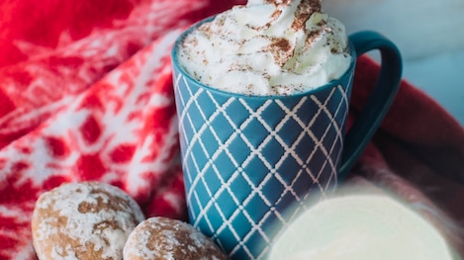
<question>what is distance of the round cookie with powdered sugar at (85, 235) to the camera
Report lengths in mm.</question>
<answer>roughly 437 mm</answer>
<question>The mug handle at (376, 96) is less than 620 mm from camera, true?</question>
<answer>yes</answer>
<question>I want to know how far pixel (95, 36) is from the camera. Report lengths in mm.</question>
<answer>roughly 515 mm</answer>
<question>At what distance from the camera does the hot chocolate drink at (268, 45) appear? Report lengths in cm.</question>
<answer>roughly 42.2 cm</answer>
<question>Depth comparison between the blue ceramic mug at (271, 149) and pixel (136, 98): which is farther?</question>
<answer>pixel (136, 98)</answer>
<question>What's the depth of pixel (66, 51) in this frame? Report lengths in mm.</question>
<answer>roughly 513 mm</answer>
